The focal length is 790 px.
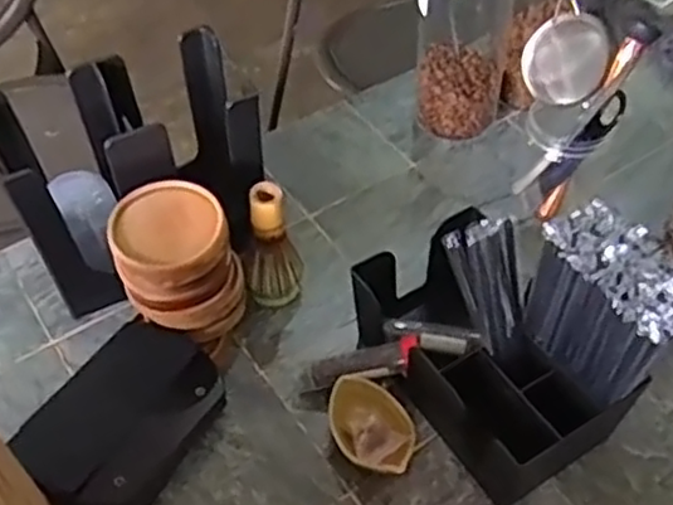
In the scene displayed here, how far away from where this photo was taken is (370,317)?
2.412 ft

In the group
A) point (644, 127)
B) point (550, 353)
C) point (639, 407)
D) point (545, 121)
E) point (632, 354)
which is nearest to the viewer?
point (632, 354)

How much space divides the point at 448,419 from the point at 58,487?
0.327m

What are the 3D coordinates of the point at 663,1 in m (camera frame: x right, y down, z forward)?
(0.467, -0.357, 1.133)

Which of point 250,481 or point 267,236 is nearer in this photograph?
point 250,481

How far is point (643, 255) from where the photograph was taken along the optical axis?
0.574 m

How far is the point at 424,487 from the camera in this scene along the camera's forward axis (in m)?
0.685

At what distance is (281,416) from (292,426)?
0.050ft

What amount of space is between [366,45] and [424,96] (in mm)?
536

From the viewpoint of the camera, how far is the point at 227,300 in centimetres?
76.1

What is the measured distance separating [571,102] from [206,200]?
0.406 metres

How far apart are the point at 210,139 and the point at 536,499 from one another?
488 millimetres

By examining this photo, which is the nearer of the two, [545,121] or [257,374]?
[257,374]

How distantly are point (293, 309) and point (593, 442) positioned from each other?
0.337 meters

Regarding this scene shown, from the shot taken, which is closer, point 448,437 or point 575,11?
point 448,437

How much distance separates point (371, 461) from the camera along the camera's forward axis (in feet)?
2.185

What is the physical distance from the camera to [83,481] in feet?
2.133

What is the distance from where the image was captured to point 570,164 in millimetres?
829

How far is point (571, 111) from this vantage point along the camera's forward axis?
0.851 meters

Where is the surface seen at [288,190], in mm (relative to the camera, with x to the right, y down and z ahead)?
(-56, -73, 955)

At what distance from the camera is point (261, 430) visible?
2.396 feet

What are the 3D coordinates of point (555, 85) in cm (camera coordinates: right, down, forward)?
(22.8, -17.4, 82.6)

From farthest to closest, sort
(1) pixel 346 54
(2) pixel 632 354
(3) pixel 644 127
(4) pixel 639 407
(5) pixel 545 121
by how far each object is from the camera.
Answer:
(1) pixel 346 54
(3) pixel 644 127
(5) pixel 545 121
(4) pixel 639 407
(2) pixel 632 354
